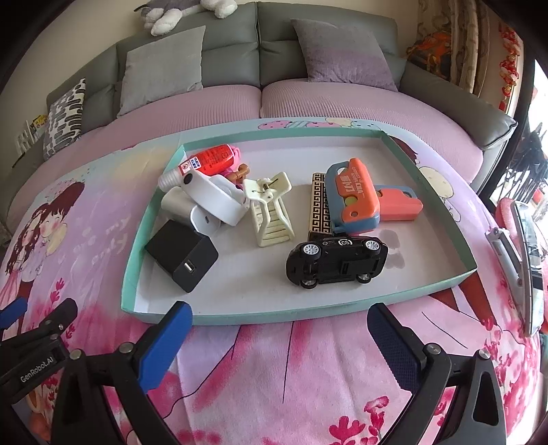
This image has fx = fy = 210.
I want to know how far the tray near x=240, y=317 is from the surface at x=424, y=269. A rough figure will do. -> Around 16 cm
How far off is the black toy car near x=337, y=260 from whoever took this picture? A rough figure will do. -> Around 14 cm
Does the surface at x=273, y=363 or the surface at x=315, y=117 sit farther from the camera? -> The surface at x=315, y=117
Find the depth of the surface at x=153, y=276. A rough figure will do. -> Around 16 cm
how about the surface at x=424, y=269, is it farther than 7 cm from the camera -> Yes
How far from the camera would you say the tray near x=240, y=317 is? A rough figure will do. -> Around 12 cm
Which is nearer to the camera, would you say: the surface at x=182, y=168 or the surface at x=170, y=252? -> The surface at x=170, y=252
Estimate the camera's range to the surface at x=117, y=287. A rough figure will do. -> Around 16 cm
